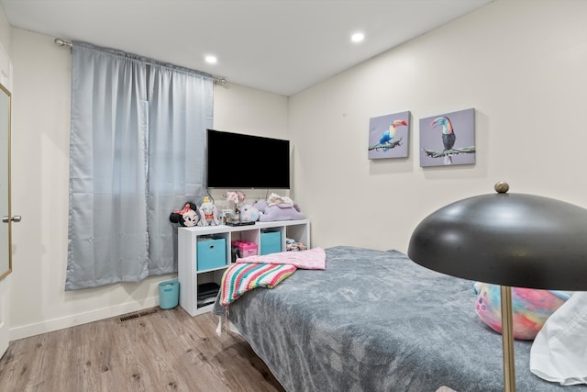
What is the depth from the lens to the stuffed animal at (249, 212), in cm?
314.8
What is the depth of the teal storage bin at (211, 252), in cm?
281.2
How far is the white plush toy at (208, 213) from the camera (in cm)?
299.0
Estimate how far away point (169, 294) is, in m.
2.809
